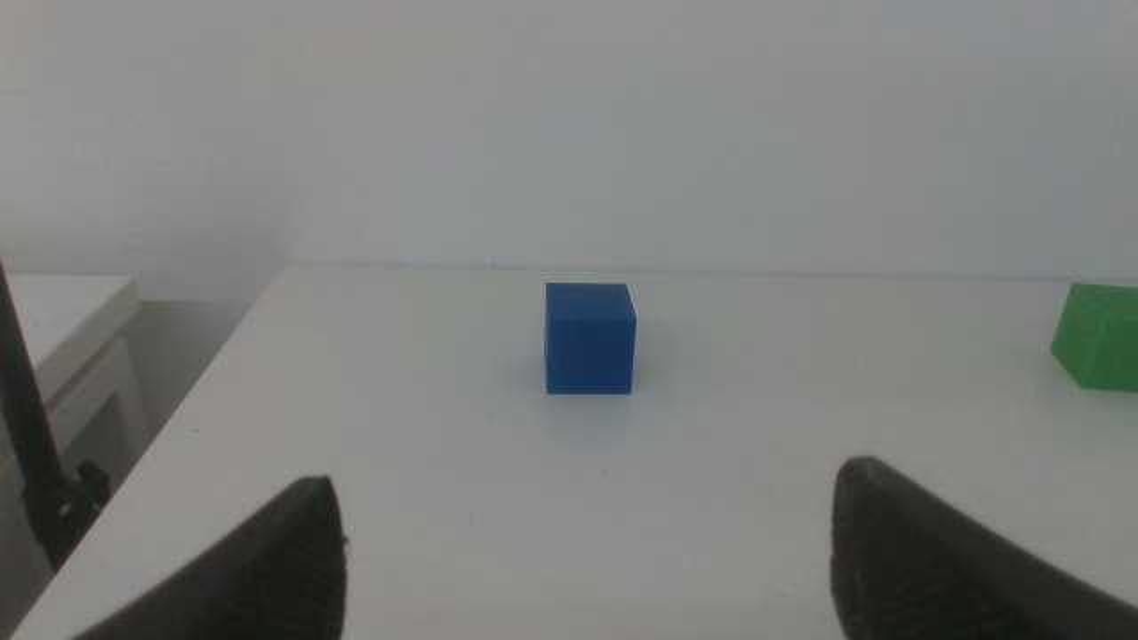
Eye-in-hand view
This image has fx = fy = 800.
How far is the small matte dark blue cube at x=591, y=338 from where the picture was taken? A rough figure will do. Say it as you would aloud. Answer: forty-seven centimetres
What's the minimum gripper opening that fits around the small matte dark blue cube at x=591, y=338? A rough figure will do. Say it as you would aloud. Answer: five centimetres
